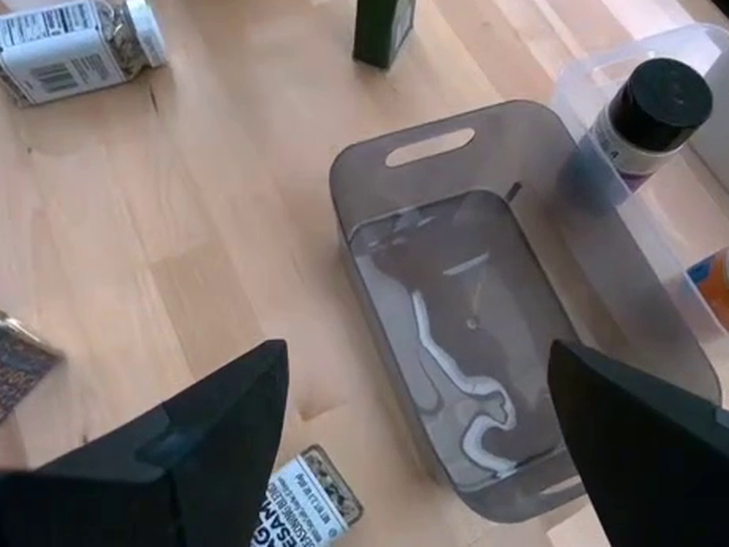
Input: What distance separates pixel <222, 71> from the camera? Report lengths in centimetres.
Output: 38.4cm.
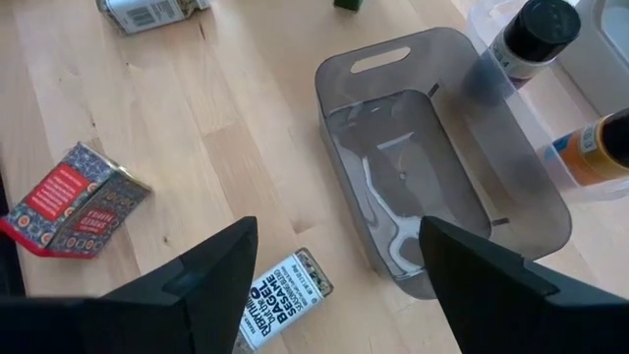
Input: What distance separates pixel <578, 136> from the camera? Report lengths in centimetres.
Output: 25.1cm.
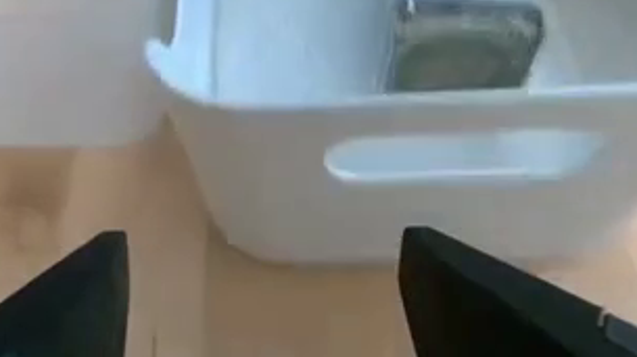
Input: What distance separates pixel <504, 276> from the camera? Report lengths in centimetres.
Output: 9.5cm.
